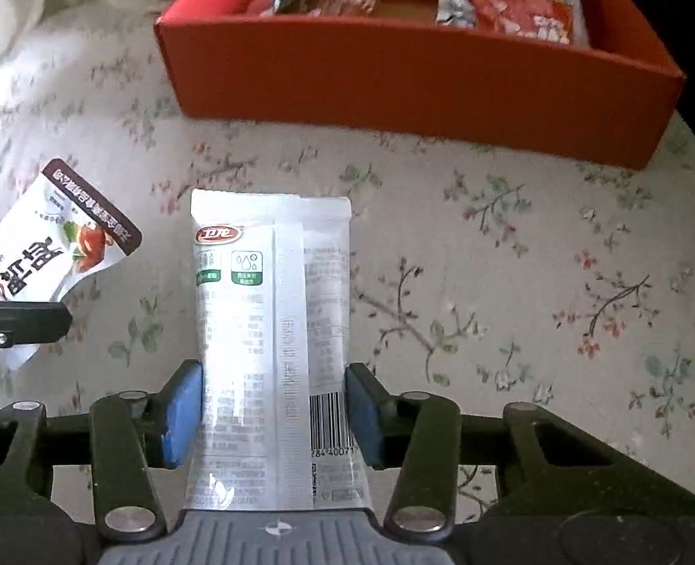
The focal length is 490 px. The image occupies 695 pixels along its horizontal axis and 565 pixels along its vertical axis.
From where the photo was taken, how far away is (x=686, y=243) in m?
0.223

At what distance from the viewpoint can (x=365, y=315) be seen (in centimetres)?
21.4

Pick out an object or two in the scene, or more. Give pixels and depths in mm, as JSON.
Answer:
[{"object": "long white snack packet", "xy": [272, 315], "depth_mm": 148}, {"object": "floral tablecloth", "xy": [541, 277], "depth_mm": 219}]

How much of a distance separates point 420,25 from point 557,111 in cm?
8.3

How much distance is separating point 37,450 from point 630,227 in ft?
0.873

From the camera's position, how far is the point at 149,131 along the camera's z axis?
28.1 cm

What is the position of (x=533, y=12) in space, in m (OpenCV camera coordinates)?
(0.124, -0.167, 0.262)

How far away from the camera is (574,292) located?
0.214m

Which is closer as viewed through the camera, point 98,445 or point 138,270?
point 98,445

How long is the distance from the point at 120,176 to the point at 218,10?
0.140 meters

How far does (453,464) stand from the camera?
0.073m

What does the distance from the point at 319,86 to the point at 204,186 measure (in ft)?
0.269

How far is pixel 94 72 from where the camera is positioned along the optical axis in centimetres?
32.3

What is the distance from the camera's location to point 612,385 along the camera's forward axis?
0.191 meters

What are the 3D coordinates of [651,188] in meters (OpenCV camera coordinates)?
(0.179, -0.051, 0.242)

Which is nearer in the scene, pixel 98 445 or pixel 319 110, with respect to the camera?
pixel 98 445

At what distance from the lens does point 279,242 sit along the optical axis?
15.8 centimetres

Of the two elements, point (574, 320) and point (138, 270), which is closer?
point (574, 320)
